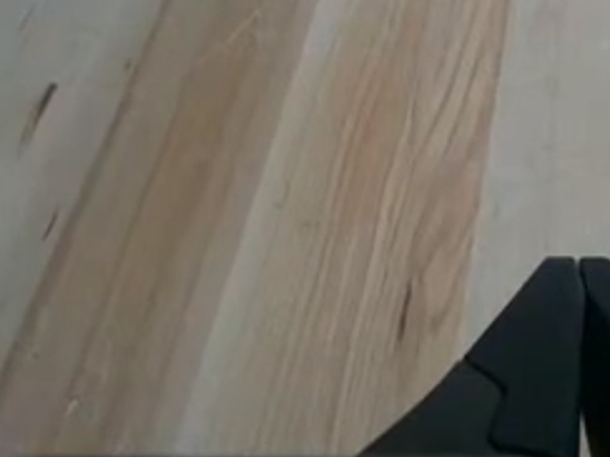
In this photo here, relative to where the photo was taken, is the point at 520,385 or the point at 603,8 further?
the point at 603,8

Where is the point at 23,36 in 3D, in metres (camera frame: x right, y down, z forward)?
(-0.063, -0.045, 0.207)

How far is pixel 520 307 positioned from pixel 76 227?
0.376 feet

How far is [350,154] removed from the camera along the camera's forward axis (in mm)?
176

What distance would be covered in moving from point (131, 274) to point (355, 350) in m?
0.047

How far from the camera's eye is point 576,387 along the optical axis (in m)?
0.069

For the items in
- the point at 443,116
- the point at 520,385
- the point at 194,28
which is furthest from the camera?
the point at 194,28

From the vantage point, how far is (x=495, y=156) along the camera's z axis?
169mm

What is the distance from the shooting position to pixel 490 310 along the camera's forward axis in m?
0.154

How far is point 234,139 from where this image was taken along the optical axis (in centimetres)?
18.3

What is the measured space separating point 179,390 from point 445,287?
2.02 inches

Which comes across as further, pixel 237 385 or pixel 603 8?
pixel 603 8

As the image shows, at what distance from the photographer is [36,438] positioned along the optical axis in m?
0.160

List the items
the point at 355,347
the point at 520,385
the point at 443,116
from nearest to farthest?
the point at 520,385 < the point at 355,347 < the point at 443,116

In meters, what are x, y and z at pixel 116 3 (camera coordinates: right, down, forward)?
(-0.044, -0.054, 0.208)

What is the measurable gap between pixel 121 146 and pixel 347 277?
0.059m

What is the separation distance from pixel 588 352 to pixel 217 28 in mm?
139

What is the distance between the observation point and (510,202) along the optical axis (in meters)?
0.164

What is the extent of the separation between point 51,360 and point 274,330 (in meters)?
0.040

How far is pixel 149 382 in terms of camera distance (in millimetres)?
160

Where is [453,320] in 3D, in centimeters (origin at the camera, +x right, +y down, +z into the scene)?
(2.8, 1.7, 15.4)

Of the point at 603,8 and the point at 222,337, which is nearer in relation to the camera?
the point at 222,337

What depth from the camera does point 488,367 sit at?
0.238ft
